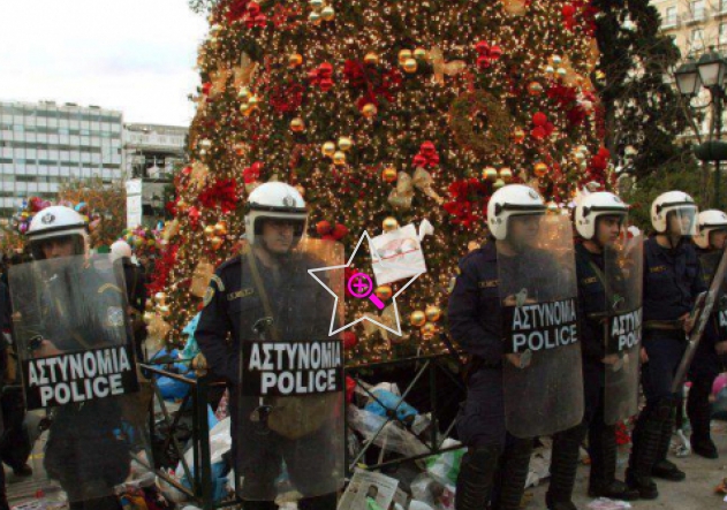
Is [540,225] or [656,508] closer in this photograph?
[540,225]

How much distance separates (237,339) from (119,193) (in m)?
43.8

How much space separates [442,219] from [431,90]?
3.68ft

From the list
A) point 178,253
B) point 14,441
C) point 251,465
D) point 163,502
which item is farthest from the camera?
point 178,253

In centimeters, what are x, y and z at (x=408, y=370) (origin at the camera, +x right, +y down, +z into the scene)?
(40, 103, 616)

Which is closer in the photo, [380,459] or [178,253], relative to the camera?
[380,459]

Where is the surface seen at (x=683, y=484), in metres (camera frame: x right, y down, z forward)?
(2.45, 1.75, 5.24)

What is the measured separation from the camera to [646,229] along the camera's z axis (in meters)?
17.3

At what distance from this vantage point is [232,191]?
20.7 feet

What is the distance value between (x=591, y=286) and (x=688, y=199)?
140cm

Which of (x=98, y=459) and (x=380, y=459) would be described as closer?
(x=98, y=459)

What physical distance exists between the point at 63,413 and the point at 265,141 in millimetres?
3415

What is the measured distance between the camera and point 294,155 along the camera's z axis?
19.5 ft

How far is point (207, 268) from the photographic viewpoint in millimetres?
6533

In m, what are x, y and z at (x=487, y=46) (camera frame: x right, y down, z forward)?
(1.09, -1.83, 6.19)

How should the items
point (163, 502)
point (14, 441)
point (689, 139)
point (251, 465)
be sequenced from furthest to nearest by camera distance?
point (689, 139), point (14, 441), point (163, 502), point (251, 465)

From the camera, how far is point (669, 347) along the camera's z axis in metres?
5.19

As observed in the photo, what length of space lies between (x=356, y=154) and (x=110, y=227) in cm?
3617

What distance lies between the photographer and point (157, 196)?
45.5 metres

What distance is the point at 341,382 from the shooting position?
3.35 metres

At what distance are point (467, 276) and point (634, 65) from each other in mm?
16209

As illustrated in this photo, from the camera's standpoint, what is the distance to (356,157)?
596 cm

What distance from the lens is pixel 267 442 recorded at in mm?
3183
